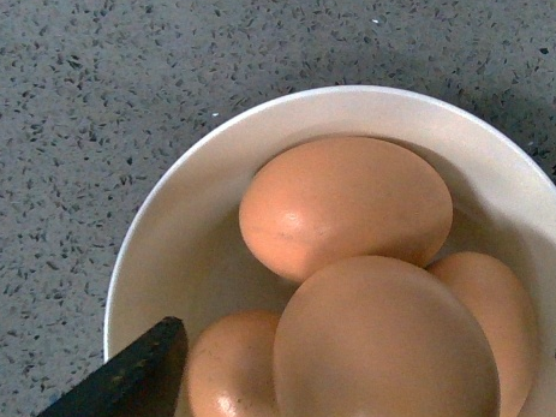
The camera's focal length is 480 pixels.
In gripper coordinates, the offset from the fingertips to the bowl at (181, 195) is 42 mm to the left, 19 mm up and 27 mm forward.
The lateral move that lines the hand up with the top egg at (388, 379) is 3 mm to the right.
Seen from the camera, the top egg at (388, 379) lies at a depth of 78 mm.
